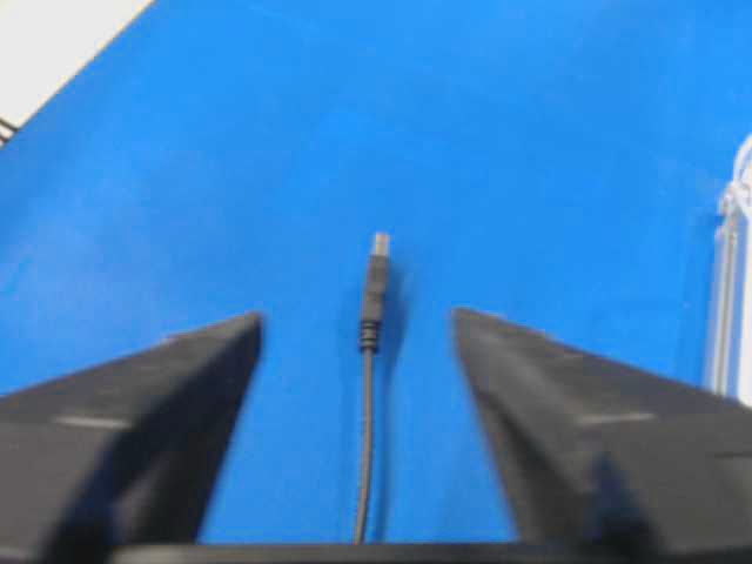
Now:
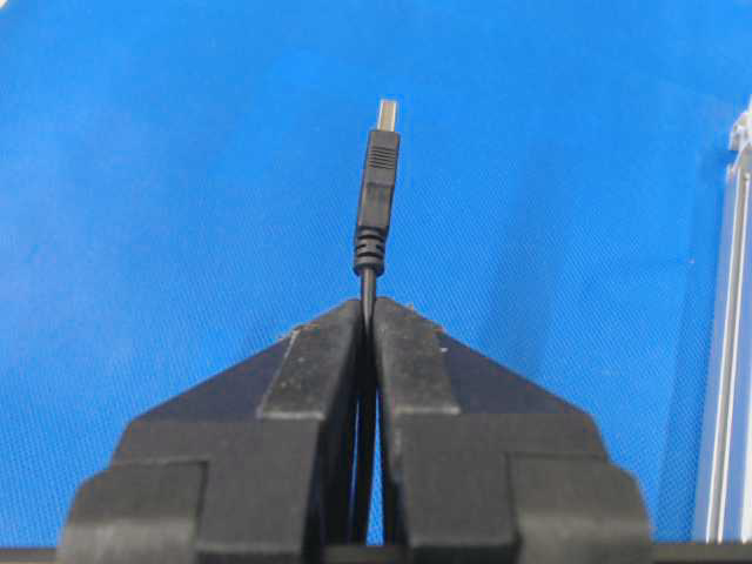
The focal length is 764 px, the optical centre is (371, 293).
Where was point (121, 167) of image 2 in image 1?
[187, 198]
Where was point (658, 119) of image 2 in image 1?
[656, 186]
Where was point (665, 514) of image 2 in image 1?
hidden
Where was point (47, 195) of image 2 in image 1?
[122, 217]
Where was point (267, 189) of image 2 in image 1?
[314, 224]
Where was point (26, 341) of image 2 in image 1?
[98, 336]
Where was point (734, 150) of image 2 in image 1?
[723, 215]
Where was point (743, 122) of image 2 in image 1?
[730, 192]
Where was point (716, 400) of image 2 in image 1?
hidden
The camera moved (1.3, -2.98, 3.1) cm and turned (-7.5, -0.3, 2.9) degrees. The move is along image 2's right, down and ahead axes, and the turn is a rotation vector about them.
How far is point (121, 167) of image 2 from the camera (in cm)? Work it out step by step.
Match in image 1: (187, 198)
Lens distortion: small
With the camera's turn undone = (187, 198) rotated by (7.5, 0.3, -2.9) degrees = (180, 104)
Parallax in y = 104 - 167 = -63 px
Pixels from centre = 104 - 293 = -189 px
Depth = (focal length × move down - pixels from centre × move ahead) / parallax = (764 × (-2.98) - (-189) × 3.1) / (-63) = (-2276.72 - (-585.9)) / (-63) = -1690.82 / (-63) = 26.8 cm
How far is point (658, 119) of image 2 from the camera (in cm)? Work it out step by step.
Match in image 1: (656, 186)
Lens distortion: small
With the camera's turn undone = (656, 186) rotated by (7.5, 0.3, -2.9) degrees = (660, 66)
Parallax in y = 66 - 119 = -53 px
Pixels from centre = 66 - 293 = -227 px
Depth = (focal length × move down - pixels from centre × move ahead) / parallax = (764 × (-2.98) - (-227) × 3.1) / (-53) = (-2276.72 - (-703.7)) / (-53) = -1573.02 / (-53) = 29.7 cm
